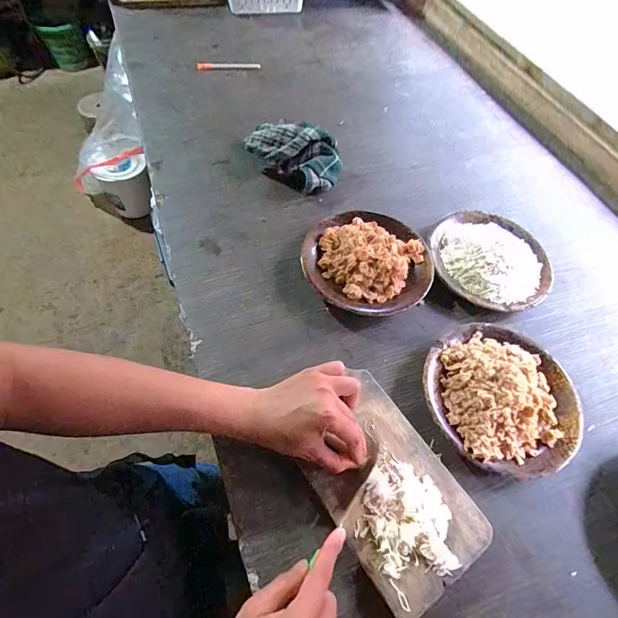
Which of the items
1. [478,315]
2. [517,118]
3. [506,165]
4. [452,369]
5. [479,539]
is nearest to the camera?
[479,539]

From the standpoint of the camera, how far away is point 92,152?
155.6 cm

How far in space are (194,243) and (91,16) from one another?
219.9cm

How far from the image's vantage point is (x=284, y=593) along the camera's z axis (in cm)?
29.9

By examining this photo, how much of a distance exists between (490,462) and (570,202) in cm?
52.7

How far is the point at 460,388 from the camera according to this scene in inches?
17.05

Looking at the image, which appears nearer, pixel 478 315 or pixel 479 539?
pixel 479 539

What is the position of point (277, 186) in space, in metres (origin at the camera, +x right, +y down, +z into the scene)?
(-0.053, -0.209, 0.620)

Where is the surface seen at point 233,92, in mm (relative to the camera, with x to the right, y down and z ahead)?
(-169, -482, 806)

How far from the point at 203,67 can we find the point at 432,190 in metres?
0.573

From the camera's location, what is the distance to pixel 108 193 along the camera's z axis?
168.5 centimetres

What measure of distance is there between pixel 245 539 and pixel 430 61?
1.031 meters

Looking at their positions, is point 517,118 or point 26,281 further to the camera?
point 26,281

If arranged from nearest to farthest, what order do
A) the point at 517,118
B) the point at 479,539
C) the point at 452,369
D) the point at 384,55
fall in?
1. the point at 479,539
2. the point at 452,369
3. the point at 517,118
4. the point at 384,55

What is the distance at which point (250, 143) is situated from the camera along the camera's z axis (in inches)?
24.15

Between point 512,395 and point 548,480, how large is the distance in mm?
114

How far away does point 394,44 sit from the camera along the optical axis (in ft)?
2.940

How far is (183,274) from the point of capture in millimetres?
524

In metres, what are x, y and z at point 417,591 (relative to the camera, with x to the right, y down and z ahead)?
(0.103, 0.268, 0.344)

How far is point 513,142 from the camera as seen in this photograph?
73.9 cm

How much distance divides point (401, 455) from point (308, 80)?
0.800 meters

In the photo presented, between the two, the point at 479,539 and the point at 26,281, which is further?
the point at 26,281

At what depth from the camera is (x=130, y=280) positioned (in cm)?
156.2
